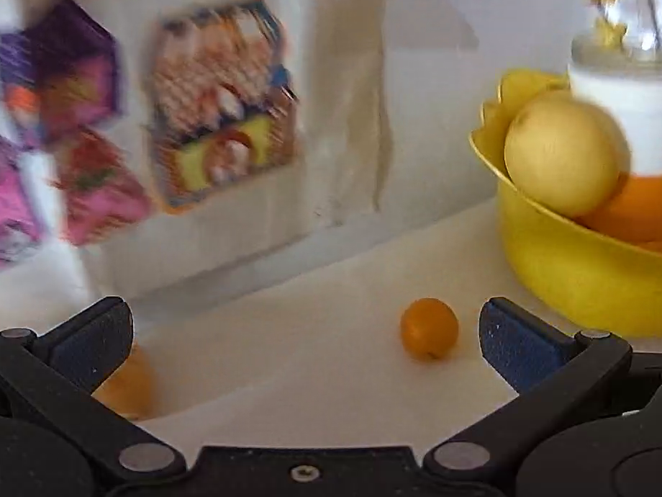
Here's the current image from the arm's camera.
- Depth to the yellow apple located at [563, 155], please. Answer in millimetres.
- Approximately 219 millimetres.
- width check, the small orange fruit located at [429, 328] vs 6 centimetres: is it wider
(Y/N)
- N
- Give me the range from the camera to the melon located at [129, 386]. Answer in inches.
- The melon located at [129, 386] sits about 9 inches away.
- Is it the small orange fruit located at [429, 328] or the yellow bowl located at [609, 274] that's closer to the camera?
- The yellow bowl is nearer.
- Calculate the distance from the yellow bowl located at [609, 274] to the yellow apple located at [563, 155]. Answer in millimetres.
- approx 67 millimetres
